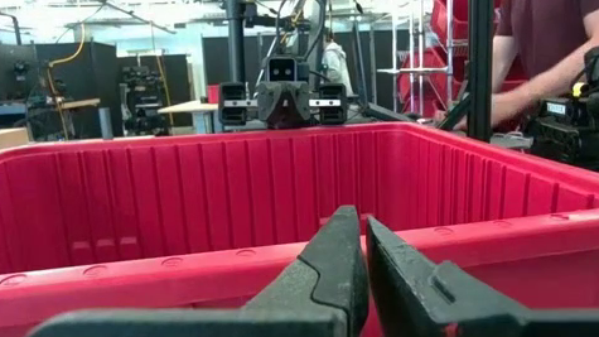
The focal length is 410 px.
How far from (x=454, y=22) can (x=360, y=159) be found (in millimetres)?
1850

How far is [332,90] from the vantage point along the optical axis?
24.06 inches

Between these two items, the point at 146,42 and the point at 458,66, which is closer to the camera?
the point at 458,66

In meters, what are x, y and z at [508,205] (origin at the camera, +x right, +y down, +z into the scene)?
(0.181, 0.032, 0.344)

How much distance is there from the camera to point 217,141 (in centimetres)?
56.3

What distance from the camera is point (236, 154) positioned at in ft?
1.858

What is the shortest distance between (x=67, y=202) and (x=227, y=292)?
1.530 ft

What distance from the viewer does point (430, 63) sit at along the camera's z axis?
95.99 inches

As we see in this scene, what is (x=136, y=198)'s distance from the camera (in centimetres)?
56.3

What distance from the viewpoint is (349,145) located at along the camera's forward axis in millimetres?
583

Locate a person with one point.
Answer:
[569,9]

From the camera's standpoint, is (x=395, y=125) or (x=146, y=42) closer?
(x=395, y=125)

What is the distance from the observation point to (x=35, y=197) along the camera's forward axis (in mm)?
536

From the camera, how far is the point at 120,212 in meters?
0.565

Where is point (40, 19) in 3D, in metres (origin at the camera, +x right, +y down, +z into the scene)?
(-2.730, -1.577, 4.369)

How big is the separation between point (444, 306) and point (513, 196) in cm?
32.1

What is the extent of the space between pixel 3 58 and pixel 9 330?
4.458 meters

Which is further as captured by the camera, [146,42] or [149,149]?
[146,42]
